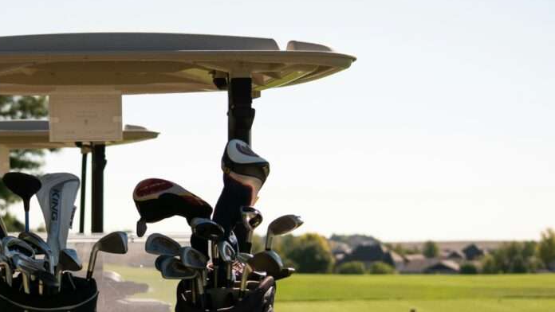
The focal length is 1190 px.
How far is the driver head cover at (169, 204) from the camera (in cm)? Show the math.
Endpoints: (136, 208), (212, 208)
Actual span ≈ 24.3 cm
Span in the image = 212 − 136 = 76 px
Depth = focal length × actual span / span in the image = 1190 × 24.3 / 76 = 380.5 cm
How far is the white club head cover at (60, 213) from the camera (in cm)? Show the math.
Endpoints: (68, 172), (51, 266)
Actual span ≈ 30.0 cm
Span in the image = √((68 − 51)² + (266 − 172)²) = 96 px
Depth = focal length × actual span / span in the image = 1190 × 30.0 / 96 = 371.9 cm
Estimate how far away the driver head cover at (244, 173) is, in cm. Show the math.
Endpoints: (226, 143), (262, 186)
Actual span ≈ 17.8 cm
Span in the image = √((262 − 226)² + (186 − 143)²) = 56 px
Depth = focal length × actual span / span in the image = 1190 × 17.8 / 56 = 378.2 cm
